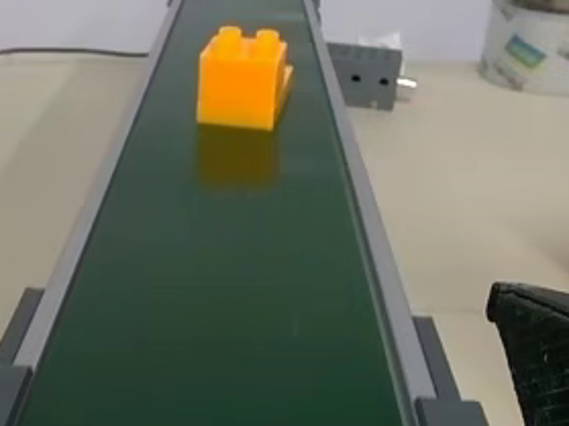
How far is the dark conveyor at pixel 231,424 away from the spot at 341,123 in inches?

6.7 in

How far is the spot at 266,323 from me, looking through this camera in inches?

7.1 in

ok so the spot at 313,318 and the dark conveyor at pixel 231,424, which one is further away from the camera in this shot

the spot at 313,318

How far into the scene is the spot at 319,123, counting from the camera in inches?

11.7 in

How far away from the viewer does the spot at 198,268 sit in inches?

7.9 in

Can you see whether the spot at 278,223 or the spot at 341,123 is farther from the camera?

the spot at 341,123

